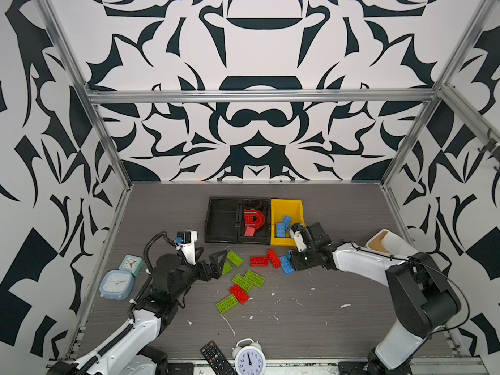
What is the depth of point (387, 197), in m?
1.248
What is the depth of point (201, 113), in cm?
102.4
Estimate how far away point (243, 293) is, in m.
0.892
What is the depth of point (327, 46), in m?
0.853
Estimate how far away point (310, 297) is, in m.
0.913
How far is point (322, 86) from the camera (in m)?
0.950
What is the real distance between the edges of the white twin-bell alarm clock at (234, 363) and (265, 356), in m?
0.088
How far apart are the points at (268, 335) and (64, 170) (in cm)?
81.6
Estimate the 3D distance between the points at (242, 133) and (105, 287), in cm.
74.3
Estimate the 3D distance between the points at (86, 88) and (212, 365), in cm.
97.0
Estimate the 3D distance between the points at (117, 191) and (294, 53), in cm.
92.7
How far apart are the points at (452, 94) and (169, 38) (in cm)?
90.3
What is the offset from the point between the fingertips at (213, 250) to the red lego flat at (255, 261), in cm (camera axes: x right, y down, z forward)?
13.3, 6.1, 15.0
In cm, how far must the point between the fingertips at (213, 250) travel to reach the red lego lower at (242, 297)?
19.3
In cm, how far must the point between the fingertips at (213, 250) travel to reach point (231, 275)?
16.1
